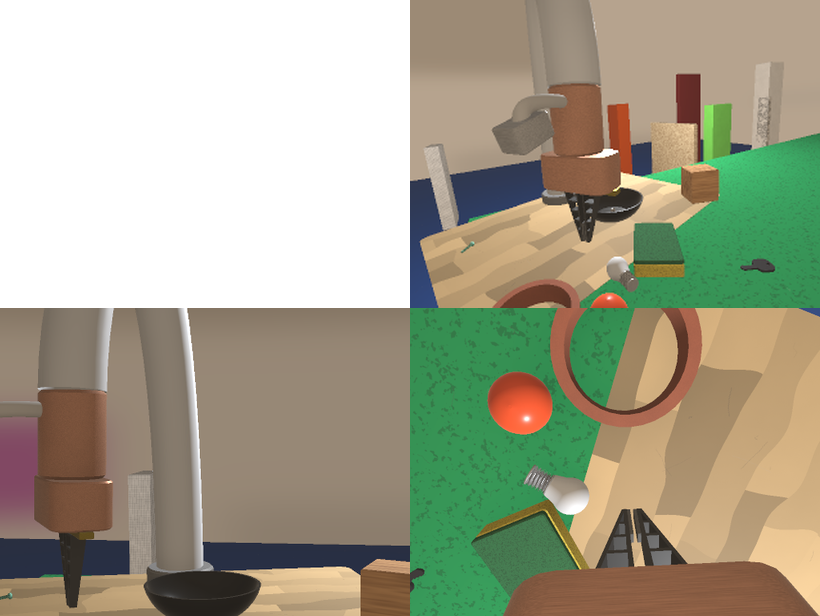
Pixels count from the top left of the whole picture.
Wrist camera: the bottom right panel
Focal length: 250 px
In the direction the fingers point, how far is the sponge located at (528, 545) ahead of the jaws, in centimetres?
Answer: 1.7 cm
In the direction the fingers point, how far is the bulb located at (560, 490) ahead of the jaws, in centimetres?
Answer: 2.0 cm
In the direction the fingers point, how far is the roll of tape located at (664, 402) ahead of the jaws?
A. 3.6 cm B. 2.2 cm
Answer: B.
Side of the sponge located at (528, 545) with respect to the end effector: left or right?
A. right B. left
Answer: B.
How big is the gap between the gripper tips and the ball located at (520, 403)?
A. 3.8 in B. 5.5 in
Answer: A.
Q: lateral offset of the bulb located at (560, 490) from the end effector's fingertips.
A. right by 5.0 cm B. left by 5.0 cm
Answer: B.
